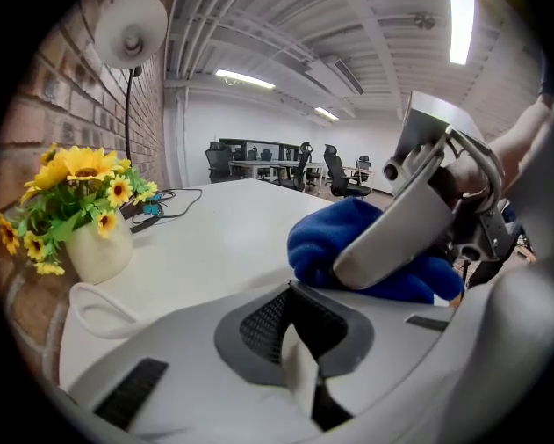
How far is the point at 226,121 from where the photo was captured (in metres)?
2.914

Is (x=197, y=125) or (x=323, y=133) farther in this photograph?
(x=323, y=133)

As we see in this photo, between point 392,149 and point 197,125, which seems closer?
point 197,125

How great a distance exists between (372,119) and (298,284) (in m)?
5.714

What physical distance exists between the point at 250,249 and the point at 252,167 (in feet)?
7.196

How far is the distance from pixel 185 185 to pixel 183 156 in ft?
2.281

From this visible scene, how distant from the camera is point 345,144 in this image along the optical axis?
13.334 feet

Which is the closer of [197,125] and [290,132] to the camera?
[197,125]

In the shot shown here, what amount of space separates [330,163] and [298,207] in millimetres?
1926

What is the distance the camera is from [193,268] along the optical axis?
0.152 meters

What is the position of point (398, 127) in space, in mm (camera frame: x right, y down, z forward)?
(3821, -3010, 2642)

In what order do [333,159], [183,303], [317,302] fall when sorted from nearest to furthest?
1. [317,302]
2. [183,303]
3. [333,159]

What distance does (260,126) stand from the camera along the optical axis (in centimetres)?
347.5

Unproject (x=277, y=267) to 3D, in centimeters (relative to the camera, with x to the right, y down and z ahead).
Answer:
(0.0, 5.7, 16.2)

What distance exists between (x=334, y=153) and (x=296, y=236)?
2.478 metres

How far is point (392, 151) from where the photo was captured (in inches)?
117.58

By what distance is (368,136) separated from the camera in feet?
11.259

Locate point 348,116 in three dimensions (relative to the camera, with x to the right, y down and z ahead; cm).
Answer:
(260.3, -392.2, 367.1)

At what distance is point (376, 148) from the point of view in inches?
131.64

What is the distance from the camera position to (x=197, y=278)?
0.457ft

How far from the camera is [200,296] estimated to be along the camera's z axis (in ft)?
0.391

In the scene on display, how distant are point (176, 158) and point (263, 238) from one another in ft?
12.094

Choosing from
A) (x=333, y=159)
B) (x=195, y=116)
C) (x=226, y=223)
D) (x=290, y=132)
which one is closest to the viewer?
(x=226, y=223)
